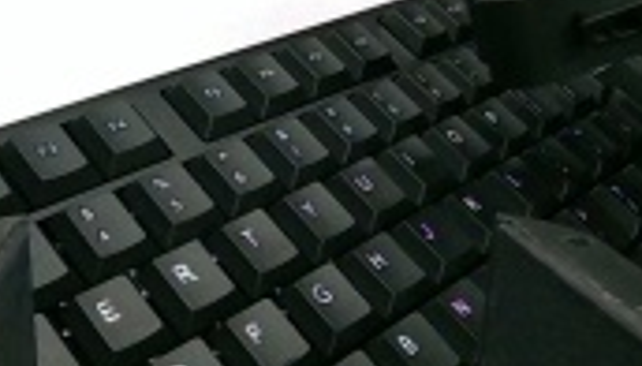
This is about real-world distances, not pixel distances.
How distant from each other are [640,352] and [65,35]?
0.196 metres

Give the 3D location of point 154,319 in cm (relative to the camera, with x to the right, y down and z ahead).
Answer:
(-3.2, 2.6, 15.3)

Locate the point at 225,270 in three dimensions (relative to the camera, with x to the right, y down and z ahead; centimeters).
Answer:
(-2.1, 1.9, 17.4)

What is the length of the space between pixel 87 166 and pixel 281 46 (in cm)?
8.0

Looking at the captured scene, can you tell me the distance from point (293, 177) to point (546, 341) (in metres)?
0.109

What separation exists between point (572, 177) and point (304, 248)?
0.089m

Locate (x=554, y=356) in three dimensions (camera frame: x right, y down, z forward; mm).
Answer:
(25, 19, 92)

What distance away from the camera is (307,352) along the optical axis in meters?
0.162

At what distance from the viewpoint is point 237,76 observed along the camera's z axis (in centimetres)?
21.3

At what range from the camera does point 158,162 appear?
0.187 meters

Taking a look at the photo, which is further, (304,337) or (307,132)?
(307,132)

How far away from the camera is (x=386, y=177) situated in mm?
206

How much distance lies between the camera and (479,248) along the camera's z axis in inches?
8.05

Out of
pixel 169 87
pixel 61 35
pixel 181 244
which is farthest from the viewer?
pixel 61 35

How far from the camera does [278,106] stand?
212mm

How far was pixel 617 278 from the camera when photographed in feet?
0.293

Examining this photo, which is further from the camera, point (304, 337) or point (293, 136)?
point (293, 136)

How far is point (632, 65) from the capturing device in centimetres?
29.2

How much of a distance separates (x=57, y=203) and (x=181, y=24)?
4.21 inches

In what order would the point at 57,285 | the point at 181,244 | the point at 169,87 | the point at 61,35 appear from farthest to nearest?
the point at 61,35 → the point at 169,87 → the point at 181,244 → the point at 57,285

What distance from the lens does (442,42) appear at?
26.1 centimetres

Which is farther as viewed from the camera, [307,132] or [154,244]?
[307,132]

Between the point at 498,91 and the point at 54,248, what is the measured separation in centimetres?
14.9
